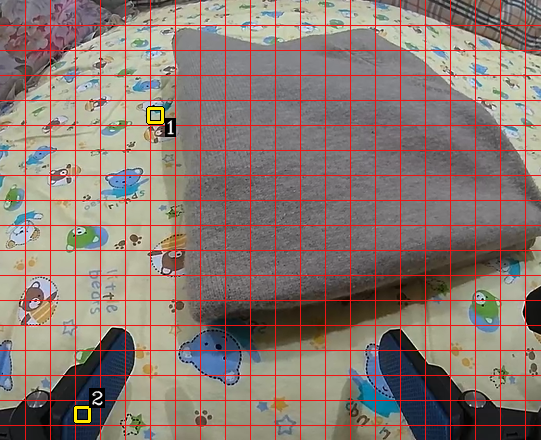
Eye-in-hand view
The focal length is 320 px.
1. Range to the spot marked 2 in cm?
6.5
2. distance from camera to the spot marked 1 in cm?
28.1
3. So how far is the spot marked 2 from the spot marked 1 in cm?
26.9
